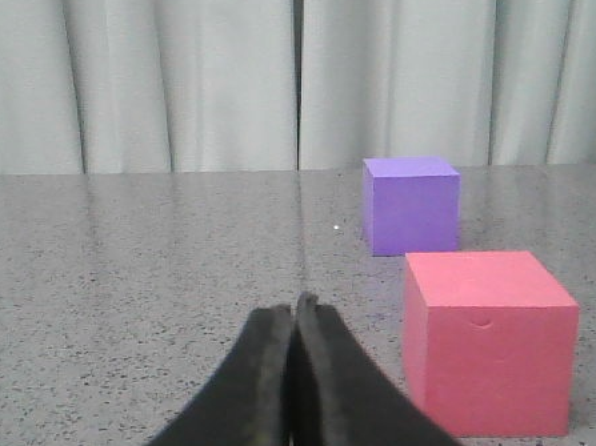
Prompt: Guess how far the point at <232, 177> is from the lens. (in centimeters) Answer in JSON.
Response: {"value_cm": 70.9}

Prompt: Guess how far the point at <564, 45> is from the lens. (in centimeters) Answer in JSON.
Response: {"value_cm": 69.4}

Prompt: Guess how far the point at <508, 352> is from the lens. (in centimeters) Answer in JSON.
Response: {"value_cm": 26.8}

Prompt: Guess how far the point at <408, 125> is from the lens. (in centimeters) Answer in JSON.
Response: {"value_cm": 72.2}

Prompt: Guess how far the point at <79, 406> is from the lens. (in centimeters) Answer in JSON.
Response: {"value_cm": 30.9}

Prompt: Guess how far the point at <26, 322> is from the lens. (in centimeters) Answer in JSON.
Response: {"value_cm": 39.2}

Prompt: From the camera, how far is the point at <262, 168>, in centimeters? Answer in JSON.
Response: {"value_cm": 73.2}

